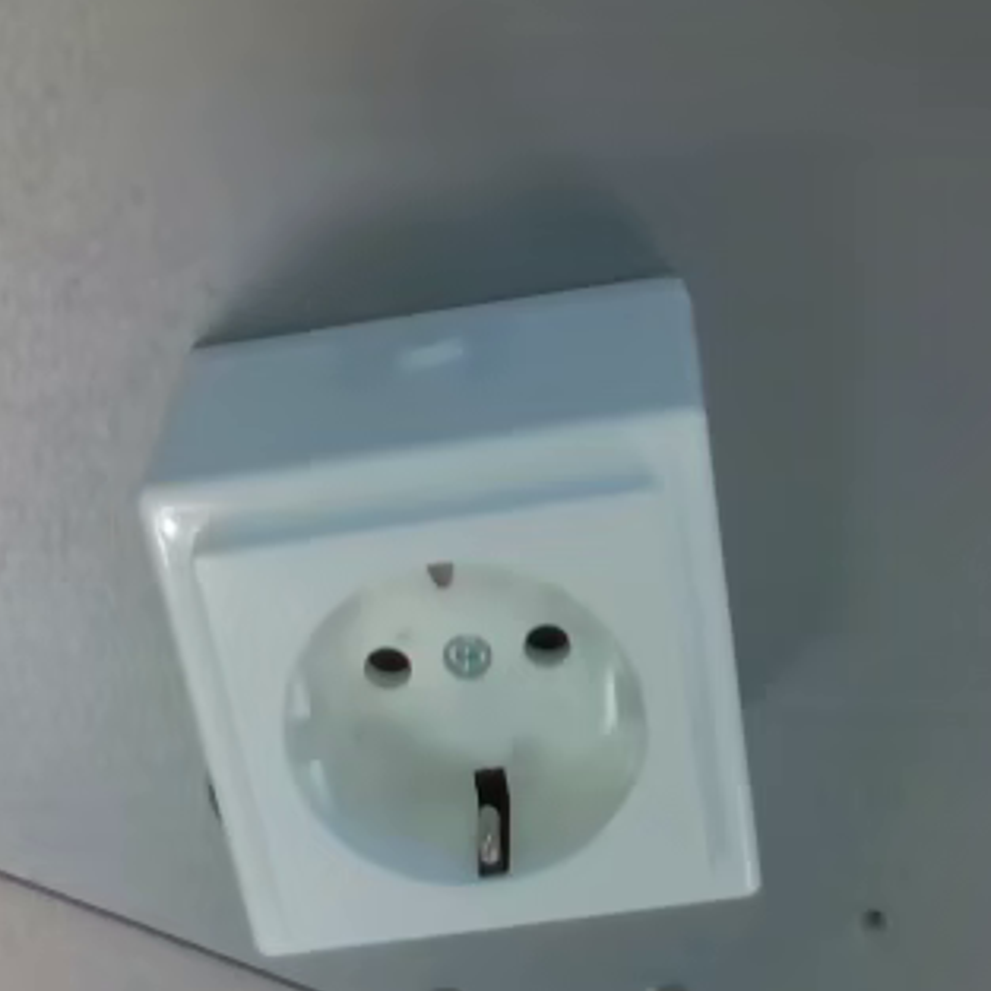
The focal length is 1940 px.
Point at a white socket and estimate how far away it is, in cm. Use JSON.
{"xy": [432, 530], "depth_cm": 20.1}
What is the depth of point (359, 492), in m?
0.203
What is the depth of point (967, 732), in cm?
26.7
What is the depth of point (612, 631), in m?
0.207
